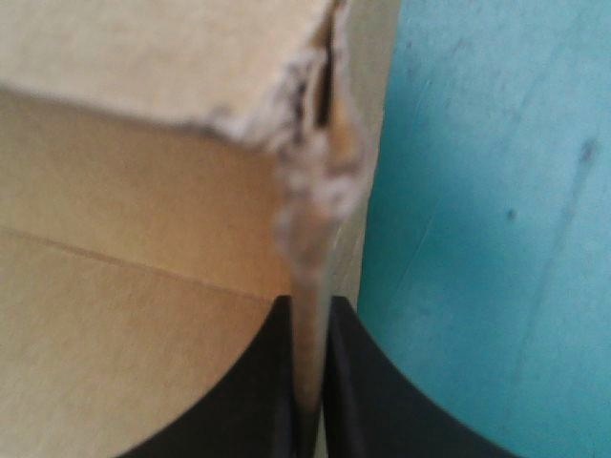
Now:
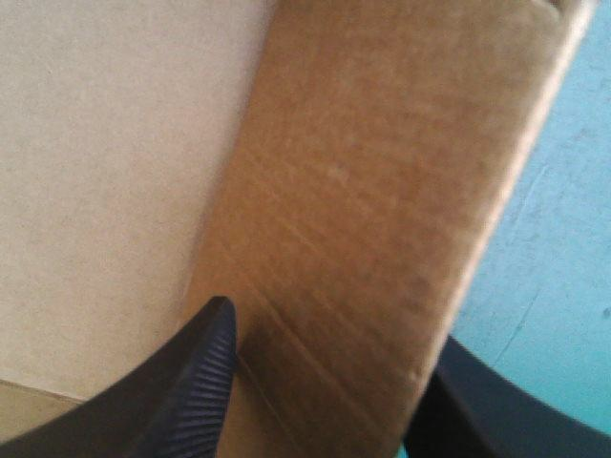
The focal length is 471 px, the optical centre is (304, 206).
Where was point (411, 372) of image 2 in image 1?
moved
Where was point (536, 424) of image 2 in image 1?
on the gripper
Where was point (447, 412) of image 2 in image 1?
on the gripper
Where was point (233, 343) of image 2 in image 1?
on the gripper
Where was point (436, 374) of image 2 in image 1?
on the gripper
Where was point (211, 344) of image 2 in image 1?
on the gripper
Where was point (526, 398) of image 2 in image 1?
on the gripper
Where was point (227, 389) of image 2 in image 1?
on the gripper
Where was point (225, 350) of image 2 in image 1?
on the gripper
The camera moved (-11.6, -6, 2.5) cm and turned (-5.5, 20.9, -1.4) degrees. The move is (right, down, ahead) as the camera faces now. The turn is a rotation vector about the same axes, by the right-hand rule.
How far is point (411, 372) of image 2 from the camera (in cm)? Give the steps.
Match in image 1: it moved, so can't triangulate
Depth by eye ≈ 8.0 cm
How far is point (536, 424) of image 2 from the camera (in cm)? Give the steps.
Match in image 1: it moves with the camera, so can't triangulate
Depth by eye ≈ 6.8 cm
